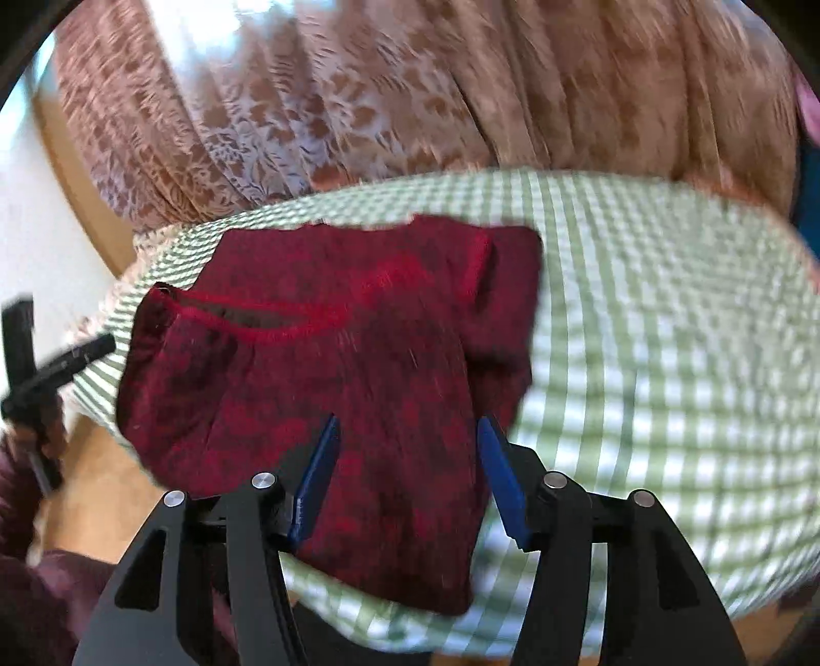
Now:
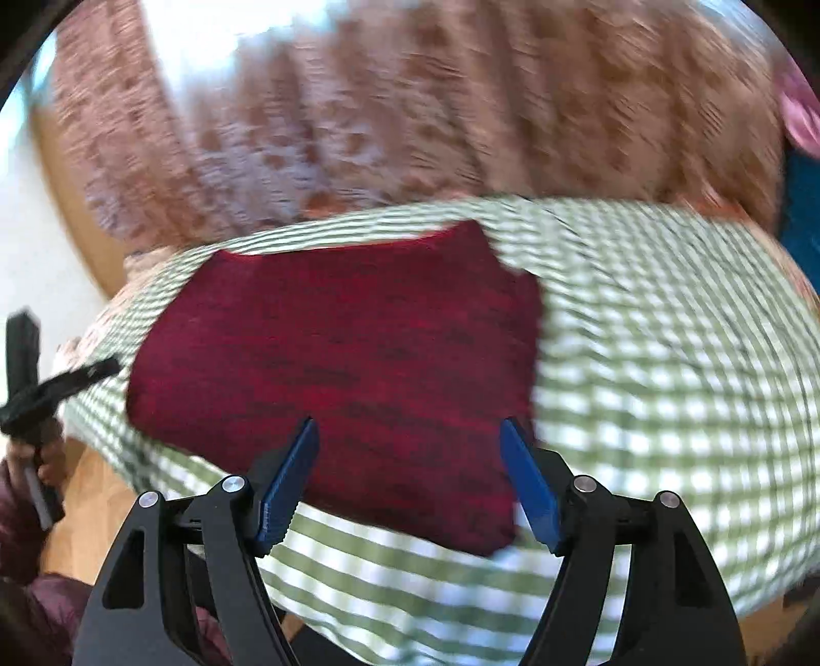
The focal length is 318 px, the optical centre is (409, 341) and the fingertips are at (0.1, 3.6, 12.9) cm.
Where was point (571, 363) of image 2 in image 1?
[574, 340]
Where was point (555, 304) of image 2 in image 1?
[560, 281]
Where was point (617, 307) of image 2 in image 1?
[626, 287]
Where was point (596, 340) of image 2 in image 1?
[602, 318]
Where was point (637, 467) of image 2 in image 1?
[638, 453]
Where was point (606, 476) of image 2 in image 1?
[605, 459]
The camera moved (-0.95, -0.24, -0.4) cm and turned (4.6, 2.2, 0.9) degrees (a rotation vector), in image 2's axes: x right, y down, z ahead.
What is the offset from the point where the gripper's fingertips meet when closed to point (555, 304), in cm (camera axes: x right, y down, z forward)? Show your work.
Same point in image 1: (560, 281)
Lens distortion: too large to triangulate
Depth ≈ 28.3 cm
Right of the camera ≈ 14.1 cm
Down from the camera ≈ -3.6 cm
Offset = (right, down, depth) - fingertips = (14.1, -3.6, 28.3) - (0.1, 3.6, 12.9) = (14.0, -7.2, 15.4) cm
If I closed now, would that point be between the fingertips? no
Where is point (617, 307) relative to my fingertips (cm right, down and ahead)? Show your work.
Same point in image 1: (626, 287)
Lens distortion: too large to triangulate
Depth ≈ 26.5 cm
Right of the camera ≈ 20.6 cm
Down from the camera ≈ -3.5 cm
Offset = (right, down, depth) - fingertips = (20.6, -3.5, 26.5) - (0.1, 3.6, 12.9) = (20.5, -7.1, 13.6) cm
If I closed now, would that point be between the fingertips? no
